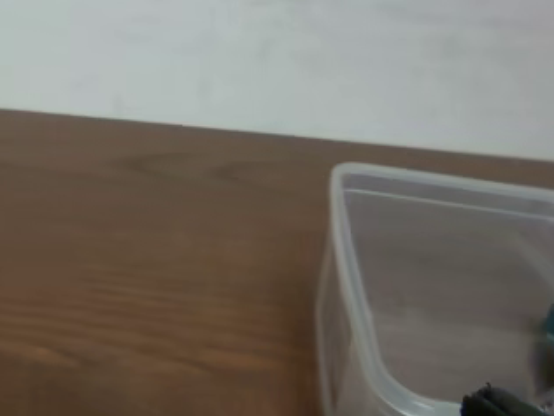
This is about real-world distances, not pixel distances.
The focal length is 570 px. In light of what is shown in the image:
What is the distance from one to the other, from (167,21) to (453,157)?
0.339 meters

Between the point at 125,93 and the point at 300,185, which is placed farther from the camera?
the point at 125,93

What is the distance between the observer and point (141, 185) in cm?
49.0

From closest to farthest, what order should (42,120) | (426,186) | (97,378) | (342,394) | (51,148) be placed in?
(342,394) → (97,378) → (426,186) → (51,148) → (42,120)

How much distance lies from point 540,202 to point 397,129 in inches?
11.36

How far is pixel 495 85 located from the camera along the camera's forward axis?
0.634m

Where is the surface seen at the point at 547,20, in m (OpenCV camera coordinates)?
(0.260, -0.183, 0.604)

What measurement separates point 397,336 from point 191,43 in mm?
351

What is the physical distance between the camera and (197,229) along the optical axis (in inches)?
17.66

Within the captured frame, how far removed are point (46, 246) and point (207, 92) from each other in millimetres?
271

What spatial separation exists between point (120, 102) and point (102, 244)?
0.236m

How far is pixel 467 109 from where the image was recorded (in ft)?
2.118

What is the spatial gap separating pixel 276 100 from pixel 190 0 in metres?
0.136

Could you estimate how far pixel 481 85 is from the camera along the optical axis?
0.632m

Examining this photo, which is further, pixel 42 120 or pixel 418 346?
pixel 42 120

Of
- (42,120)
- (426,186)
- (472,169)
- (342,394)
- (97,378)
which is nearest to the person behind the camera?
(342,394)

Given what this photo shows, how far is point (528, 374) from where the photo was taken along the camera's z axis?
1.235 feet

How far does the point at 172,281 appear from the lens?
0.386 m

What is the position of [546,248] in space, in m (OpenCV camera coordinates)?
(0.168, 0.026, 0.392)

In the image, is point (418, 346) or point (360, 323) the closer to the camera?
point (360, 323)

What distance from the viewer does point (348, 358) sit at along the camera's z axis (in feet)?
0.821

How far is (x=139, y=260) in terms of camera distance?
399mm

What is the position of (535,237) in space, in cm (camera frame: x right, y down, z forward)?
(16.0, 1.9, 38.8)
